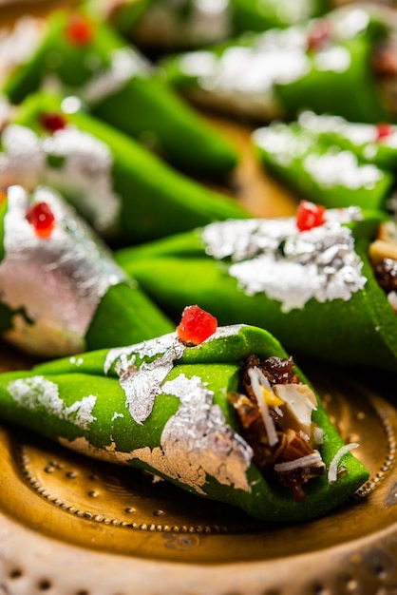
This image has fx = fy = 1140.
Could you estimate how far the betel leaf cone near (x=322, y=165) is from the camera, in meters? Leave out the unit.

0.28

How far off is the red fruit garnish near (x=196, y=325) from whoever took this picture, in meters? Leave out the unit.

0.20

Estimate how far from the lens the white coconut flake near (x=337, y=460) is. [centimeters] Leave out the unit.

19

